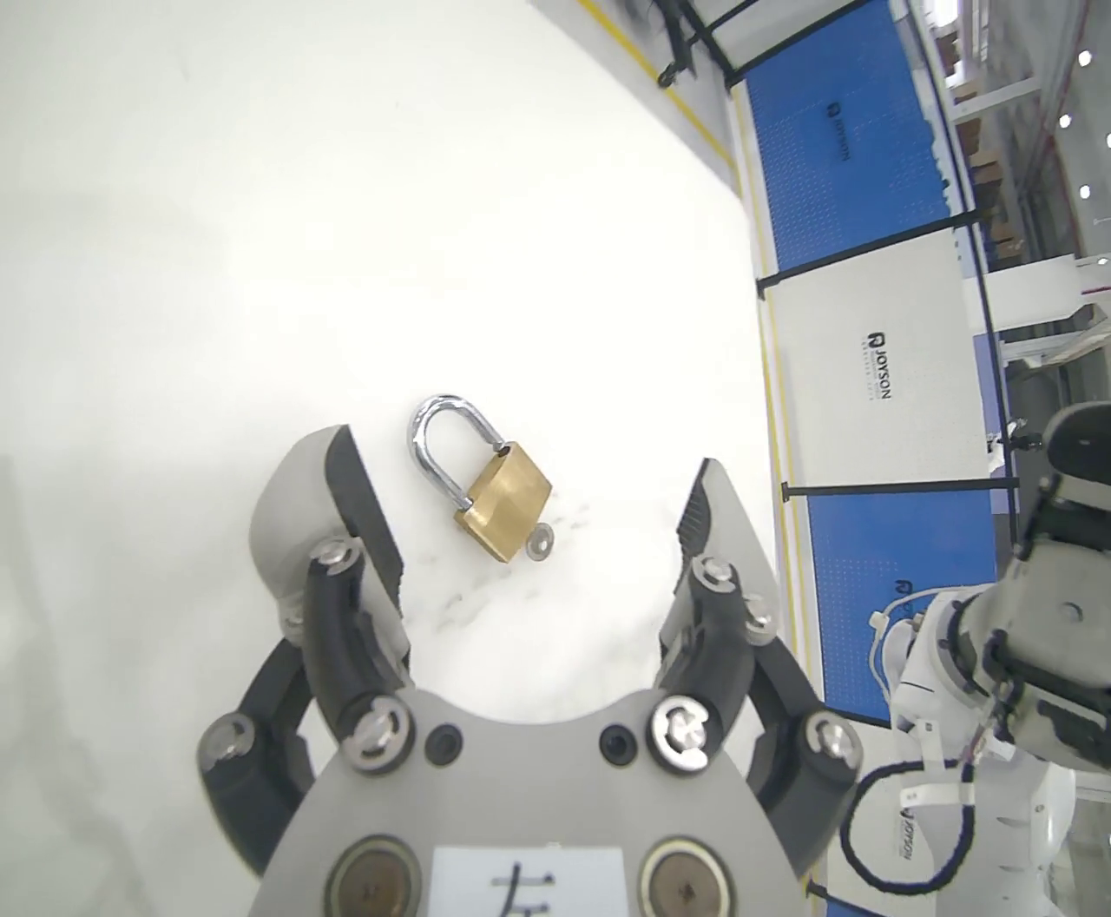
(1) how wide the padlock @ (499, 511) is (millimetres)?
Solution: 40 millimetres
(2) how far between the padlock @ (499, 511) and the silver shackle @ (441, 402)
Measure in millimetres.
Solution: 53 millimetres
